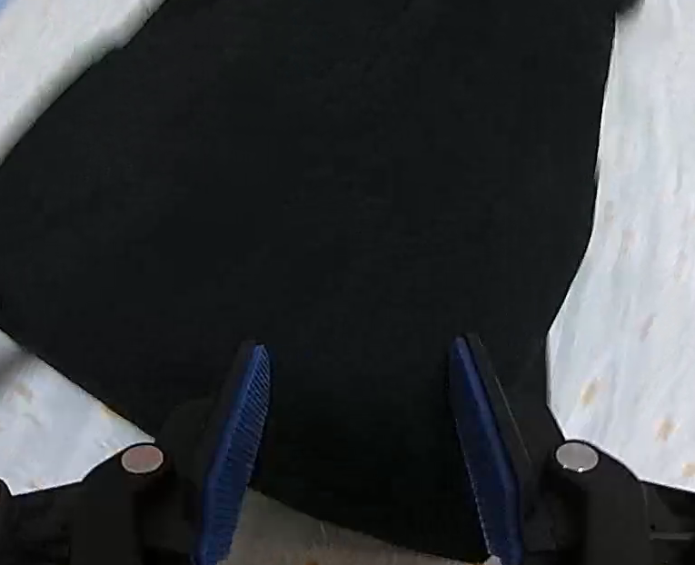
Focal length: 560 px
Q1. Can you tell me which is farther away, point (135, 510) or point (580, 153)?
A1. point (580, 153)

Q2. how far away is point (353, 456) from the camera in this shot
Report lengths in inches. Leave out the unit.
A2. 6.2

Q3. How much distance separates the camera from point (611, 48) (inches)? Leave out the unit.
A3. 10.7

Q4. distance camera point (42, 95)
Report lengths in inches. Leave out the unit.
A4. 11.8

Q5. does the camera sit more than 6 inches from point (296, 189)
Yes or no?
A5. yes

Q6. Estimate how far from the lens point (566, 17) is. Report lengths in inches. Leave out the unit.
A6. 11.1

